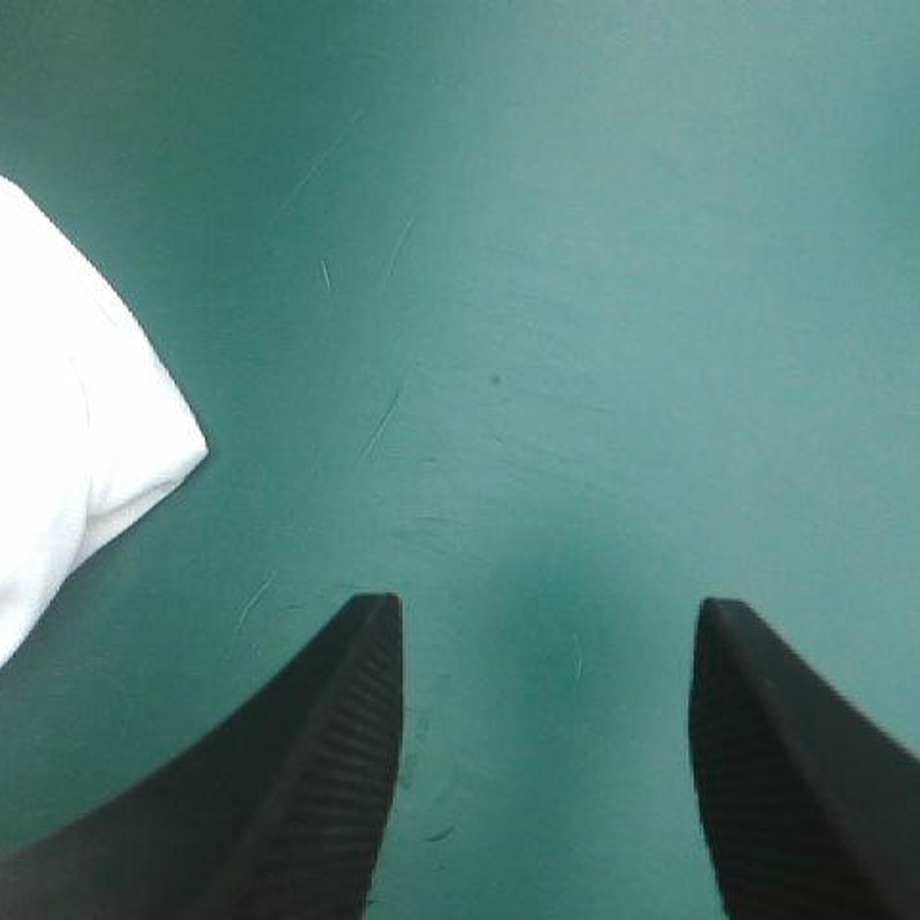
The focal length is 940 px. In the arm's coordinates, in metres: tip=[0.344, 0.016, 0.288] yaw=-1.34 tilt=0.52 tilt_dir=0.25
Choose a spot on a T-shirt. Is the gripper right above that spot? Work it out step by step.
T-shirt: at (22, 424)
Going straight down, the gripper lands at: (544, 601)
Offset right in the image: about -0.183 m
Offset up in the image: about 0.058 m
Image right, in the arm's axes = (cos(yaw), sin(yaw)) = (cos(-1.34), sin(-1.34)) = (0.229, -0.973)
Image up, in the arm's axes = (-sin(yaw), cos(yaw)) = (0.973, 0.229)
Move = offset right * image right + offset up * image up = -0.183 * (0.229, -0.973) + 0.058 * (0.973, 0.229) = (0.015, 0.191) m
Goal = tip + move = (0.344, 0.016) + (0.015, 0.191) = (0.359, 0.207) m
Length of the move = sqrt(0.015^2 + 0.191^2) = 0.192 m
Lined up (within 0.02 m)? 0.192 >= 0.02, so no
